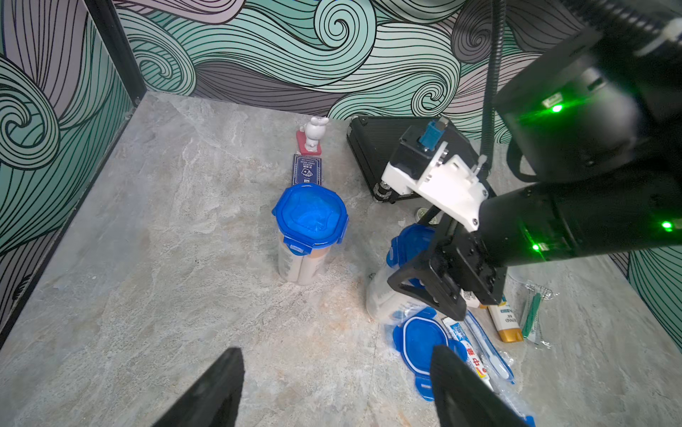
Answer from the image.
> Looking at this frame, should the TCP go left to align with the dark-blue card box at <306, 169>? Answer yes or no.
Yes
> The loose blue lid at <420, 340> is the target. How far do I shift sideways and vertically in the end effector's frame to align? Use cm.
Right by 12.9 centimetres and down by 23.2 centimetres
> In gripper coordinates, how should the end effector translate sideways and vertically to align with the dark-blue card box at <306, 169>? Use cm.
Left by 5.9 centimetres and down by 4.9 centimetres
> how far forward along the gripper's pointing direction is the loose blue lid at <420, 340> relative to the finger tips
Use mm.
184 millimetres
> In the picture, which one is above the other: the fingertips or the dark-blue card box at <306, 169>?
The dark-blue card box at <306, 169>
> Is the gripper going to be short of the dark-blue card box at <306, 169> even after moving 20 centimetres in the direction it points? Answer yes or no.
Yes
